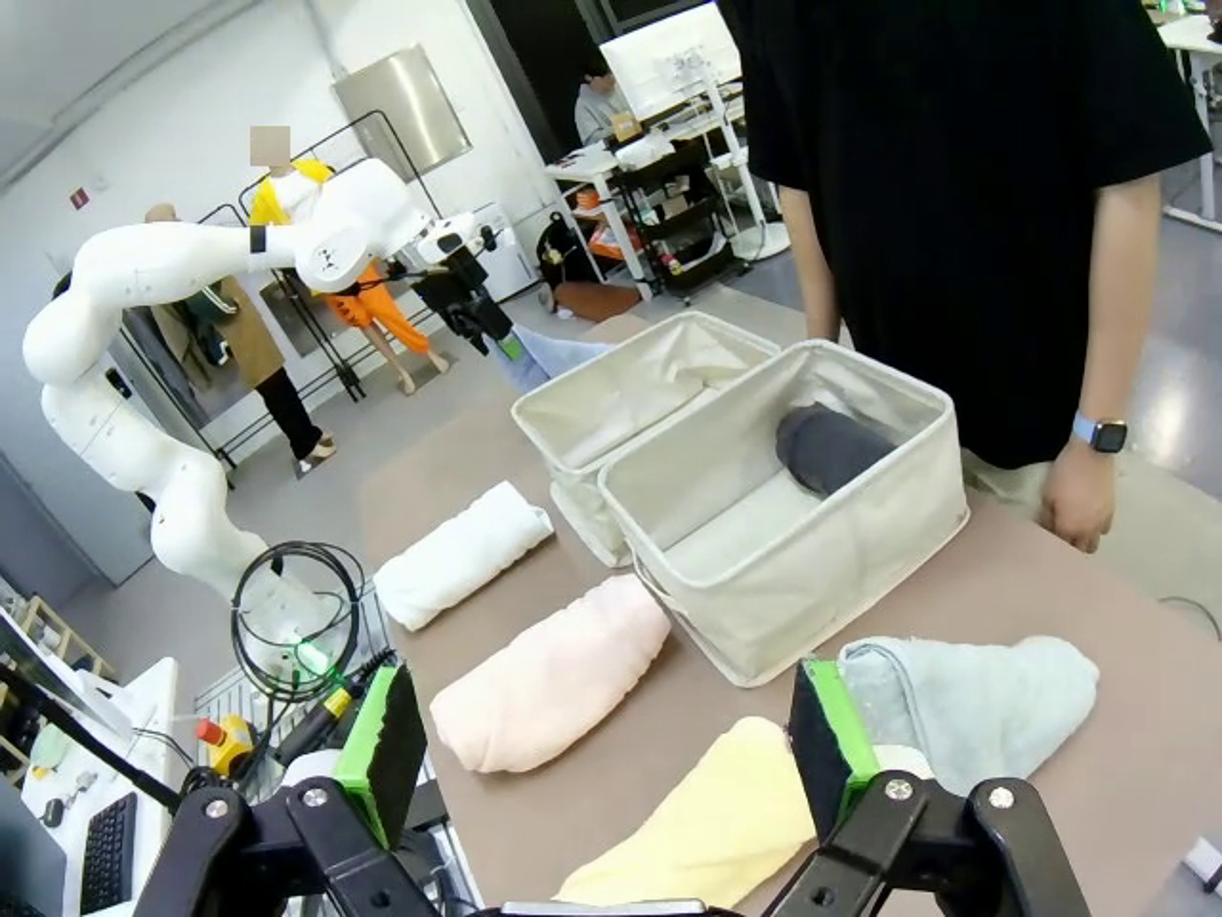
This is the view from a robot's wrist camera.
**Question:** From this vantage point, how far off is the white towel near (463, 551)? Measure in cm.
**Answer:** approximately 79.2 cm

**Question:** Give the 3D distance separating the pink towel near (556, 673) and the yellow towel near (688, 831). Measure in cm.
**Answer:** approximately 19.9 cm

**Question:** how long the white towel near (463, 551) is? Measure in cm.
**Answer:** approximately 21.9 cm

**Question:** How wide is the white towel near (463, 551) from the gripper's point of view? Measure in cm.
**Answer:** approximately 8.8 cm

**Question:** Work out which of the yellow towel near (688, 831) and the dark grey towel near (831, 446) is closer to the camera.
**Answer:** the yellow towel

